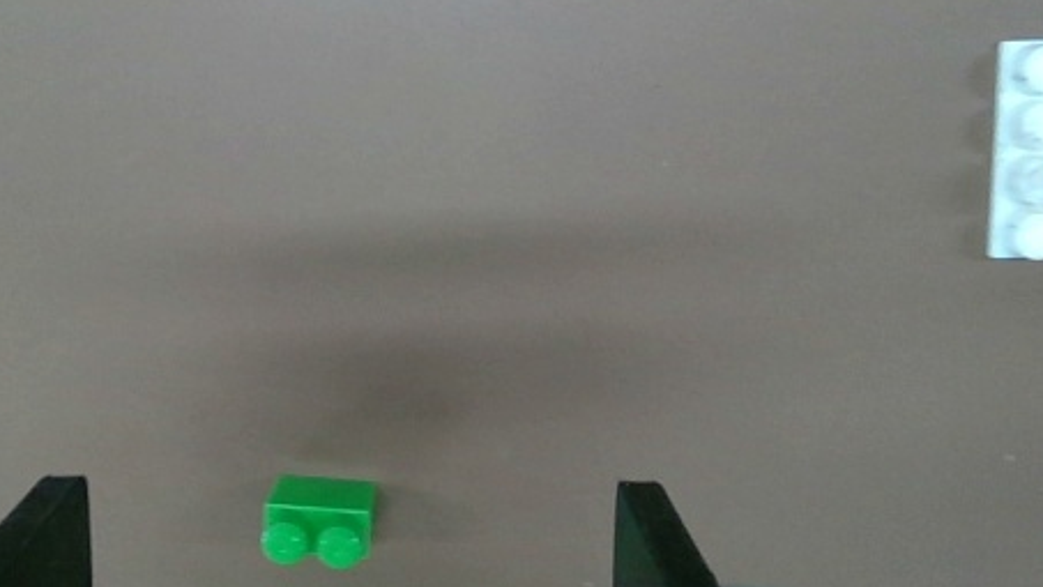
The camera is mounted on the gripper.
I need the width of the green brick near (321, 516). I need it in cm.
6.3 cm

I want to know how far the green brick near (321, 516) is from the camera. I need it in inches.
20.9 in

